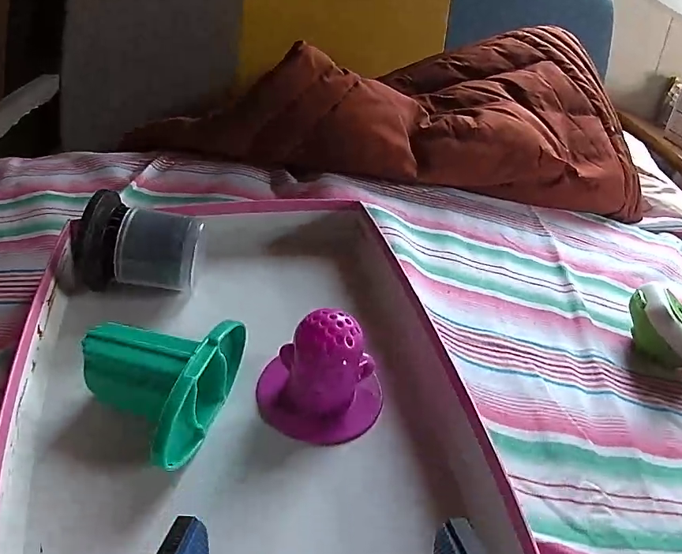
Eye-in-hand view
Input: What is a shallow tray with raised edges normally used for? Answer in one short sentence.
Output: It is used for holding or carrying things.
Input: I'd like to know the distance between the purple knobbed toy @ x=321, y=379 and the pink-rimmed tray @ x=483, y=451. (Unit: metres) Tell me briefly.
Output: That's roughly 0.07 meters.
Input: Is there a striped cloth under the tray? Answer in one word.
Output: Yes
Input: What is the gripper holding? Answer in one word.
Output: Nothing
